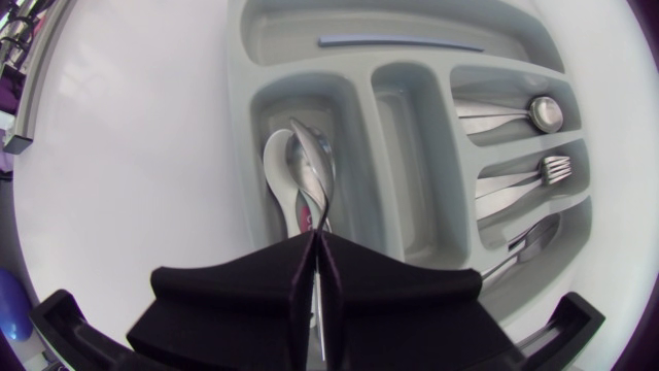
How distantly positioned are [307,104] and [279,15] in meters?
0.084

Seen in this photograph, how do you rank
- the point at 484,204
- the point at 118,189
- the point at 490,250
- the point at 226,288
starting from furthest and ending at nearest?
the point at 484,204
the point at 118,189
the point at 490,250
the point at 226,288

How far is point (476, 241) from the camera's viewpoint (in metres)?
0.111

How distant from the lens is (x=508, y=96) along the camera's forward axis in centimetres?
17.2

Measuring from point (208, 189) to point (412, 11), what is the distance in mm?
224

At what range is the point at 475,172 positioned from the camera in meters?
0.113

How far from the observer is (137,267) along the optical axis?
0.130 metres

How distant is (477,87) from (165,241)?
273 millimetres

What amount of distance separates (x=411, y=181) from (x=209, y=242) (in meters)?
0.136

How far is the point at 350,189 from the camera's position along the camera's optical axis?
0.439 feet

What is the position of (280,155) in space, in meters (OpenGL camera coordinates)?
(-0.020, 0.010, -0.118)

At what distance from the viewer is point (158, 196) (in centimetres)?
13.7

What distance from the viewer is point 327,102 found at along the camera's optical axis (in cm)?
13.9

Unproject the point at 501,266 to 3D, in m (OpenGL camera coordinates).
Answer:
(0.163, -0.083, -0.150)

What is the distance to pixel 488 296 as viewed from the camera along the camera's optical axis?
0.434ft

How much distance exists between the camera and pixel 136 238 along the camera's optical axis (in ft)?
0.433

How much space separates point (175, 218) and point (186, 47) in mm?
133

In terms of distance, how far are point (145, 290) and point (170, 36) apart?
0.690 feet

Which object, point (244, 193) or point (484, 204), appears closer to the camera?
point (244, 193)

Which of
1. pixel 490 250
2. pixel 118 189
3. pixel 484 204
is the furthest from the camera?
pixel 484 204

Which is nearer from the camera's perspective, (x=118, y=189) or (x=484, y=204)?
(x=118, y=189)

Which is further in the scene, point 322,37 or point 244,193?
point 322,37

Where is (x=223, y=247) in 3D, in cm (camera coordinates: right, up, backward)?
(-6.3, -4.9, -14.0)
